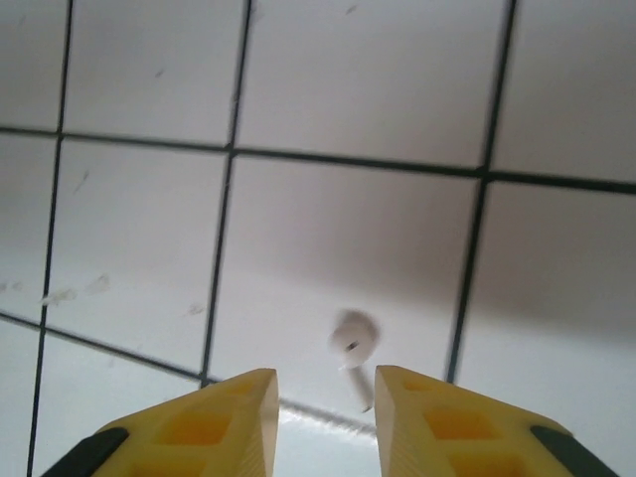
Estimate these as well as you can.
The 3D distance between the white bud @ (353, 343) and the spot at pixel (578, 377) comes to 8 centimetres.
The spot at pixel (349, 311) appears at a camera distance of 15 centimetres.
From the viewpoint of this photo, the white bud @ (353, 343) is 15 centimetres away.
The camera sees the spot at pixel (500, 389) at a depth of 13 centimetres.
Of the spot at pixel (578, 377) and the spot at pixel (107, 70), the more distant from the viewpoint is the spot at pixel (107, 70).
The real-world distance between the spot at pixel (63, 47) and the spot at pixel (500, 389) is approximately 25 centimetres.
